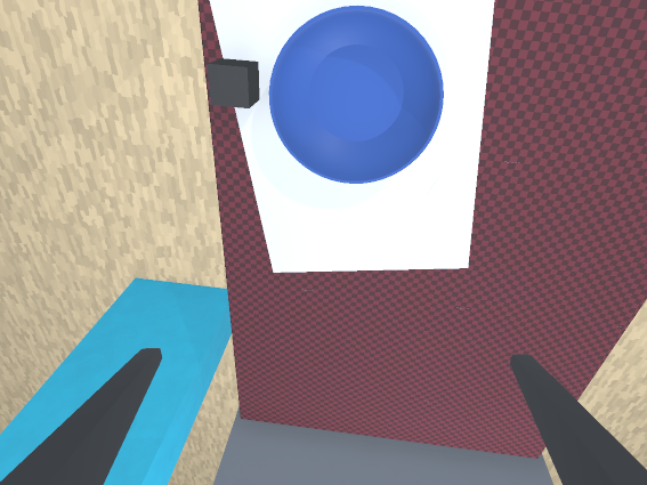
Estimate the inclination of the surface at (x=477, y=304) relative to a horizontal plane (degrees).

~0°.

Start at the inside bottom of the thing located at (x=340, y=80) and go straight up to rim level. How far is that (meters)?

~0.038 m.

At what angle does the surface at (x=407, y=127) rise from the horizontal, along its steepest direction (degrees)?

~42°.

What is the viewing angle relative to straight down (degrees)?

~35°.

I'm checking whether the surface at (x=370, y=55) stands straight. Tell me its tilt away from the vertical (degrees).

~90°.

